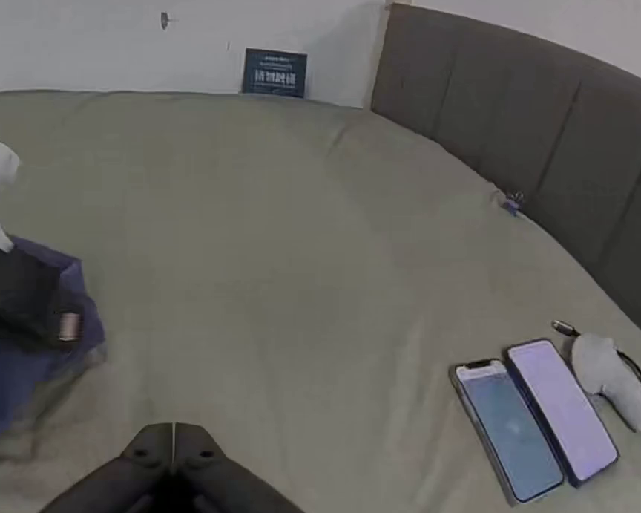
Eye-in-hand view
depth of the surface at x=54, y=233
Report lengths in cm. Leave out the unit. 38.1
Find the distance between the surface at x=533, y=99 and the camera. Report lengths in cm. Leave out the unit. 64.8
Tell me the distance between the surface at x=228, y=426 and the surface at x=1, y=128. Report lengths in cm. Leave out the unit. 68.4
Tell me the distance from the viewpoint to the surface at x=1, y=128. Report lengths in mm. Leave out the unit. 577
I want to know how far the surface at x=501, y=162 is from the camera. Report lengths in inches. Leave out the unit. 28.3
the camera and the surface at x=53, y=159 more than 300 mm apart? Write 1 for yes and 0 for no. 1
